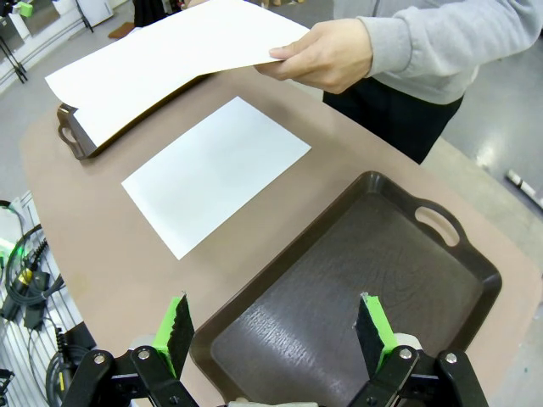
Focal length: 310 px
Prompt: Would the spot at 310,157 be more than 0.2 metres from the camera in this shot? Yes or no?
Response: Yes

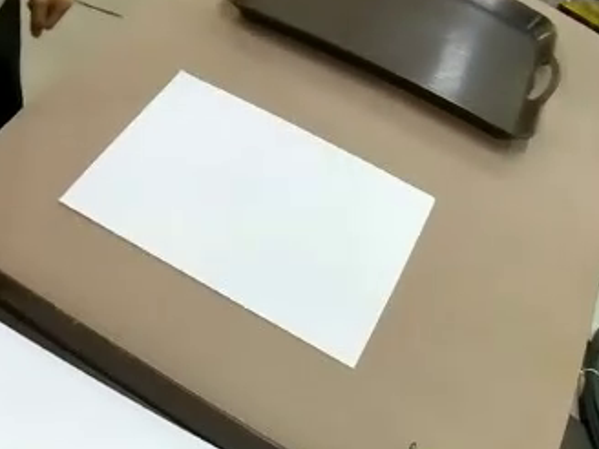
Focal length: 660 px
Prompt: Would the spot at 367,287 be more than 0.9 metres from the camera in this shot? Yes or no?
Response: No

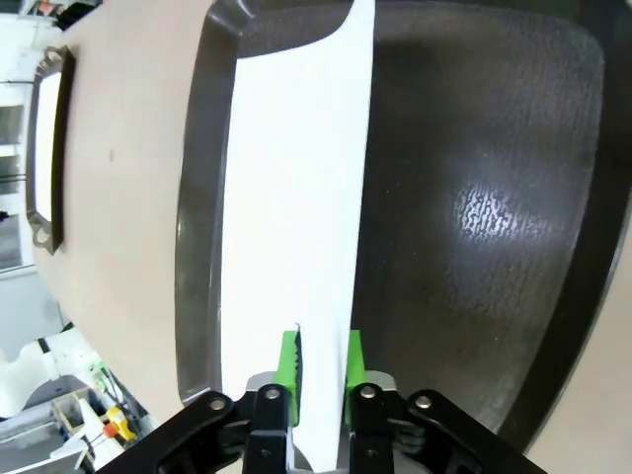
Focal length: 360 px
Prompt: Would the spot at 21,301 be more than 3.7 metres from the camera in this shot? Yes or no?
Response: No

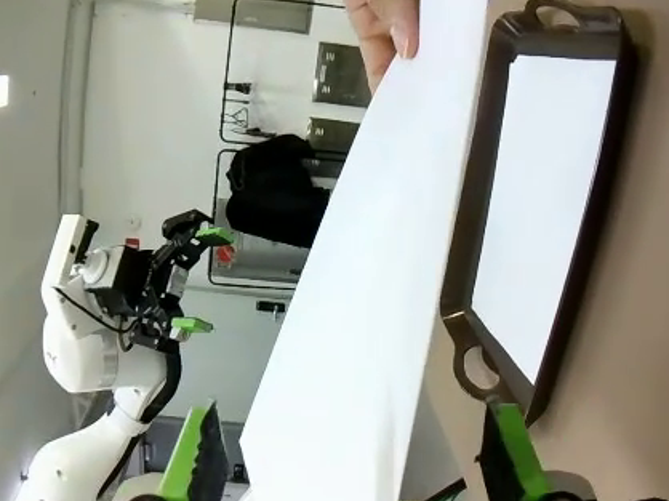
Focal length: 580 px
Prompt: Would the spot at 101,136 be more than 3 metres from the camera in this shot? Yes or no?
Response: Yes

